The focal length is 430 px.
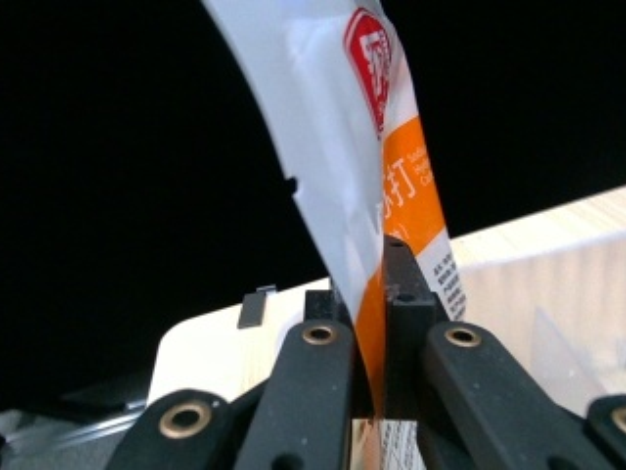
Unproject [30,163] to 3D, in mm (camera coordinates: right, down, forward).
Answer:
(-480, -121, 730)

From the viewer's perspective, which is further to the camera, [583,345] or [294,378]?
[583,345]

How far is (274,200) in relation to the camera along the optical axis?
792mm

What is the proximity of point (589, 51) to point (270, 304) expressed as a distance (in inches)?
27.67

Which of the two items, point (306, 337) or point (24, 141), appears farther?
point (24, 141)

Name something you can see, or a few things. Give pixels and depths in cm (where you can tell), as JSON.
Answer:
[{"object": "white container wall", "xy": [585, 284], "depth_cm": 23.2}, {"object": "pouch", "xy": [380, 196]}]

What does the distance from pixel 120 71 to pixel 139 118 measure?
0.246 ft

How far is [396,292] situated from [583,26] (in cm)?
82.3

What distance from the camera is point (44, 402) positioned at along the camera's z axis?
3.416ft

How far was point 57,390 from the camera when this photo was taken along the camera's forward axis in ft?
3.34

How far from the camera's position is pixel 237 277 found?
87.1 centimetres

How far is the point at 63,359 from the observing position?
963 mm

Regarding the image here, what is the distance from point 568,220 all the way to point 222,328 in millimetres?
335

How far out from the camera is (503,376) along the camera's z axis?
60 millimetres

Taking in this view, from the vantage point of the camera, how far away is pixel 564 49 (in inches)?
27.55

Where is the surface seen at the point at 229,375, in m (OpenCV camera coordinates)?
(-0.064, 0.108, 0.329)

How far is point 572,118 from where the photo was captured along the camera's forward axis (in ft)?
2.48

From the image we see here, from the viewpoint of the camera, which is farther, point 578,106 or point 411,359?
point 578,106
